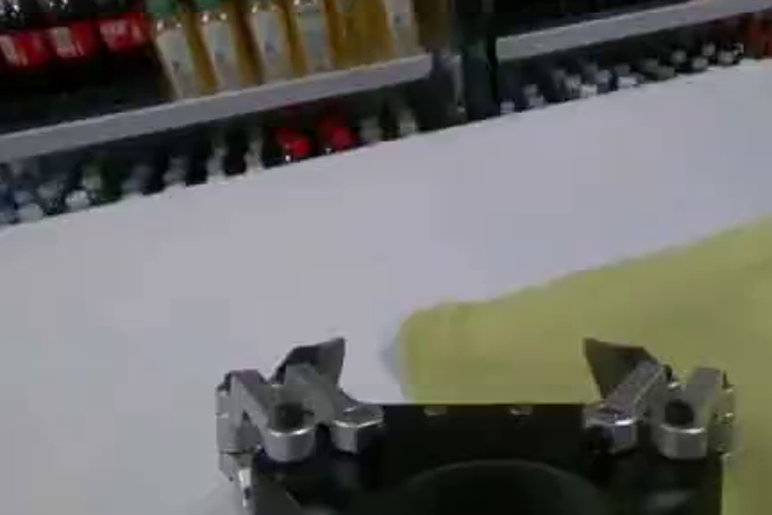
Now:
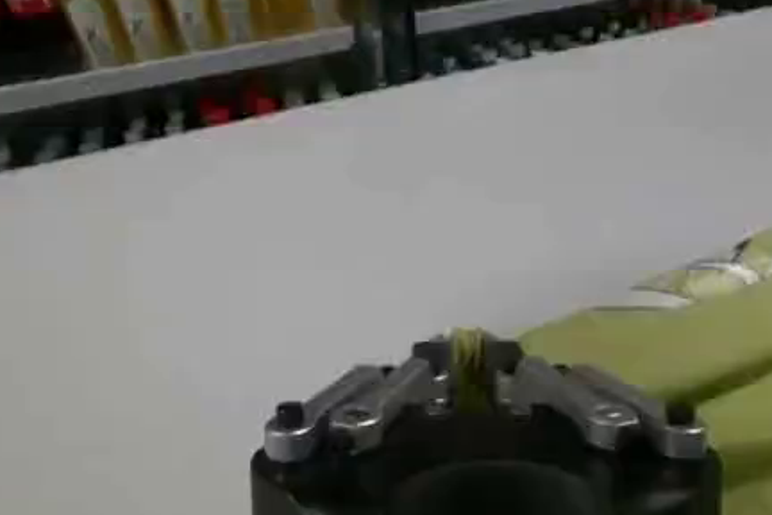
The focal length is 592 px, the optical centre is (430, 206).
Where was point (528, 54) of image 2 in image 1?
[614, 81]
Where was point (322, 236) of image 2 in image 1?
[394, 293]
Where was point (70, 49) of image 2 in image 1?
[159, 80]
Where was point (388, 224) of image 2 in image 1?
[469, 281]
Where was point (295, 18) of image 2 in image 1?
[374, 47]
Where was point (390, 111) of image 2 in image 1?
[471, 148]
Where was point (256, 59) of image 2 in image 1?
[334, 89]
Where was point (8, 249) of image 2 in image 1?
[72, 293]
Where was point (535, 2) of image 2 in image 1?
[623, 26]
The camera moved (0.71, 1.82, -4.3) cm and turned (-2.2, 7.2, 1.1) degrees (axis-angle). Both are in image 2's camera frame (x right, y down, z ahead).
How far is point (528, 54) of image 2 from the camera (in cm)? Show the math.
Match in image 1: (614, 81)
Lens distortion: small
With the camera's turn undone = (614, 81) rotated by (2.2, -7.2, -1.1) degrees = (534, 58)
Disparity in x = 534 - 528 = 6 px, too small to triangulate
Depth by eye ≈ 130.0 cm
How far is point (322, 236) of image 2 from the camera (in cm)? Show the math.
Match in image 1: (394, 293)
Lens distortion: small
With the camera's turn undone = (394, 293) rotated by (2.2, -7.2, -1.1) degrees = (320, 272)
Disparity in y = 272 - 236 = 36 px
Pixels from centre = 272 - 206 = 66 px
Depth = (focal length · move down - pixels from centre · move ahead) / disparity = (592 · 1.82 - 66 · (-4.3)) / 36 = (1077.44 - (-283.8)) / 36 = 1361.24 / 36 = 37.8 cm
